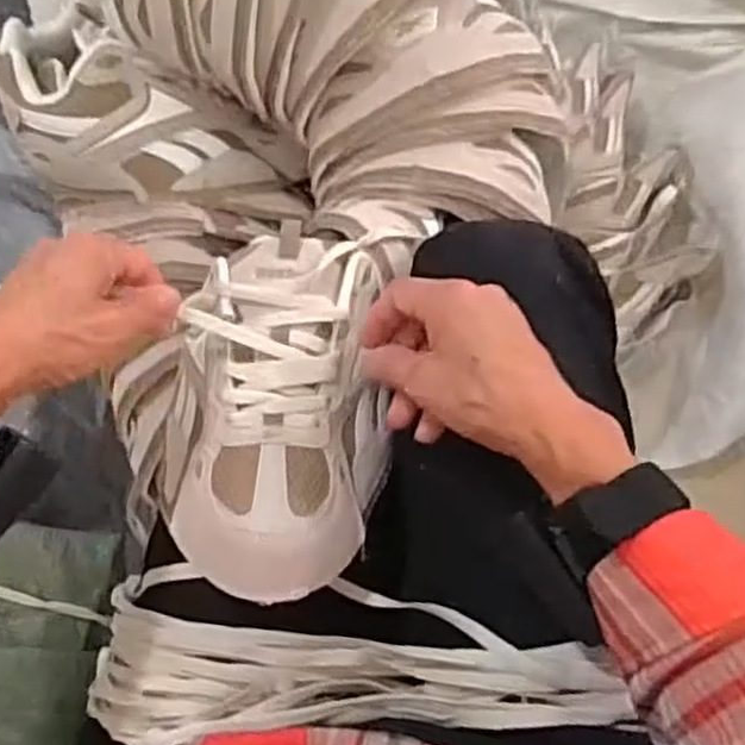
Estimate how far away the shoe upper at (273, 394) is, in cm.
48.1
